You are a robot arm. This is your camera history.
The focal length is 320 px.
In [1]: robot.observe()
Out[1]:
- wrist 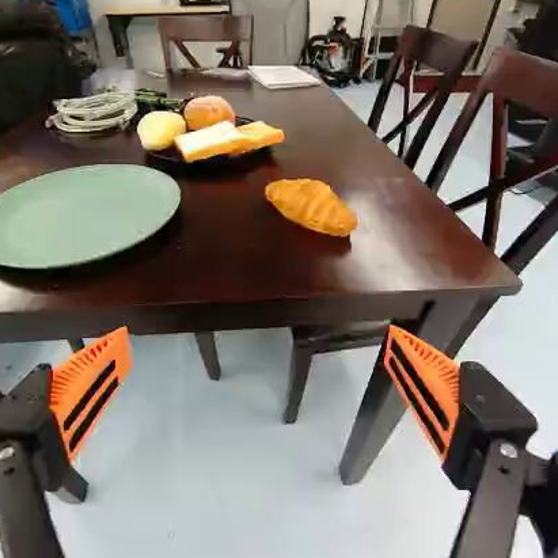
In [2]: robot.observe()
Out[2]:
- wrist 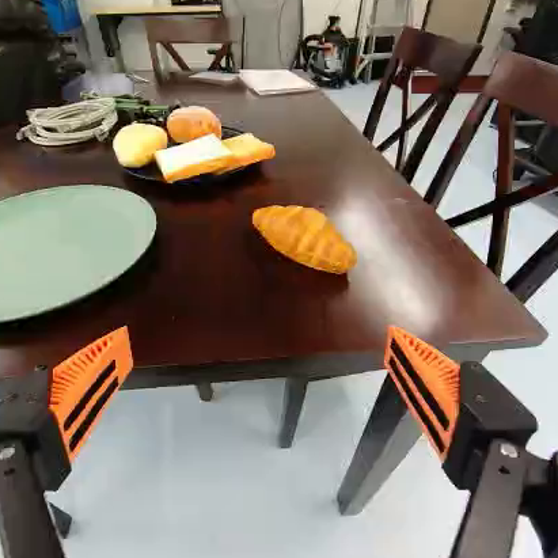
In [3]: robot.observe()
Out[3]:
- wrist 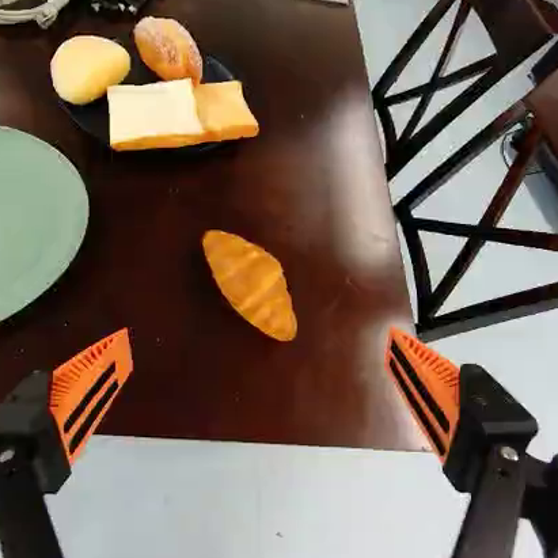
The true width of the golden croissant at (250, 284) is 0.07 meters.
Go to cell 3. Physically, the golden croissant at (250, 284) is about 0.14 meters in length.
